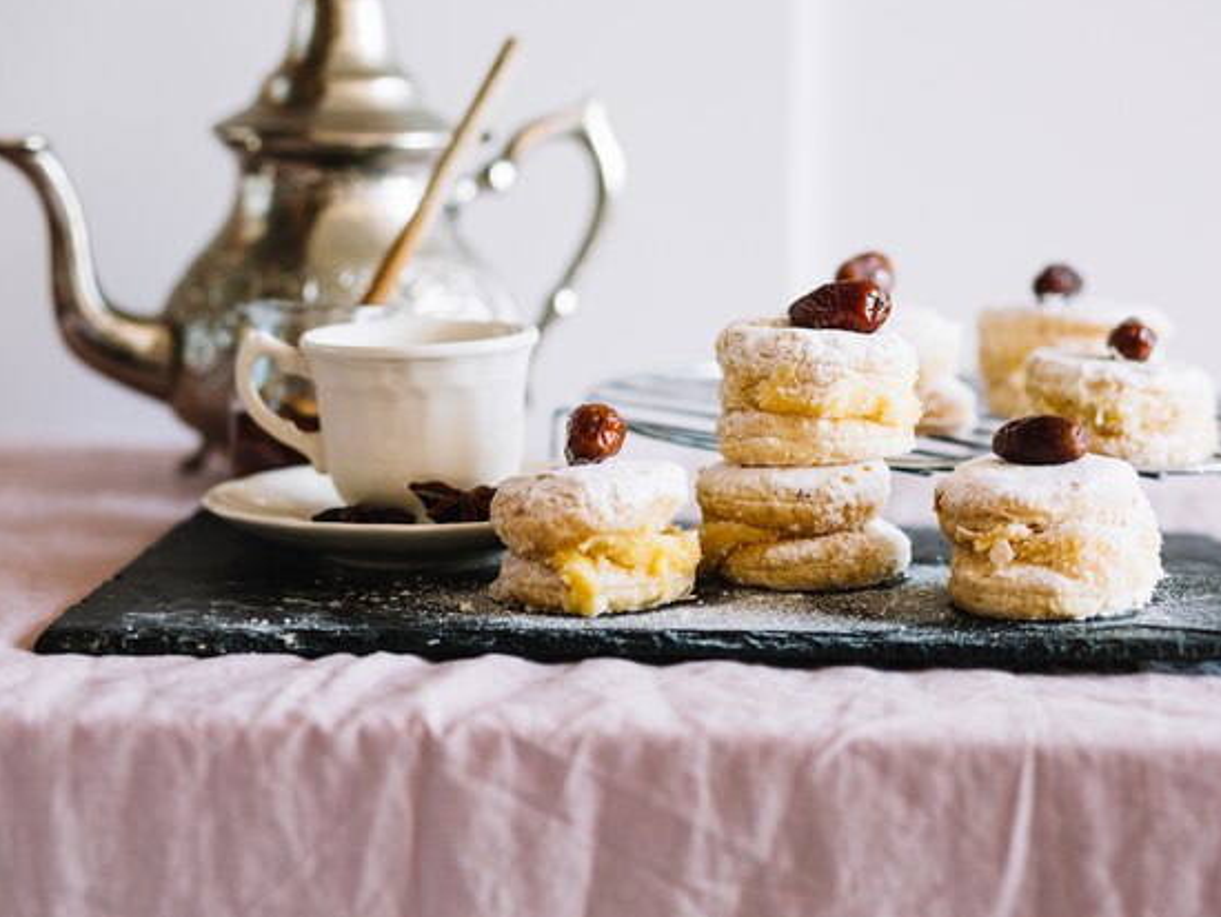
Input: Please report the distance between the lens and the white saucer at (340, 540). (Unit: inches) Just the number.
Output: 31.7
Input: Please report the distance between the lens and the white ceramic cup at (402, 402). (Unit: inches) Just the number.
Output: 32.3
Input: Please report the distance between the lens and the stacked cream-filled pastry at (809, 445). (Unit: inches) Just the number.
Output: 30.5
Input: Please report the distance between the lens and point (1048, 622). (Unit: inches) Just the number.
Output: 29.3
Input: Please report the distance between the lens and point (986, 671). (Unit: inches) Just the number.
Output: 28.4
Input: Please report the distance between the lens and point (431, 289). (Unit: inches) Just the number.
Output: 39.7
